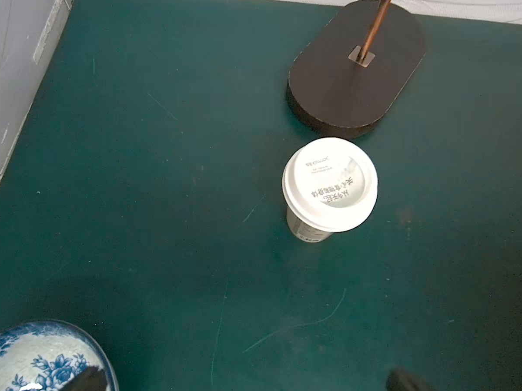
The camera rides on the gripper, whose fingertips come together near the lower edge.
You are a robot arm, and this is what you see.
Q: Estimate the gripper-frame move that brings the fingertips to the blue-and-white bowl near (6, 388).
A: 175mm to the left, then 109mm down, then 75mm forward.
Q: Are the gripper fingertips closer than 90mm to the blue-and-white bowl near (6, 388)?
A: No.
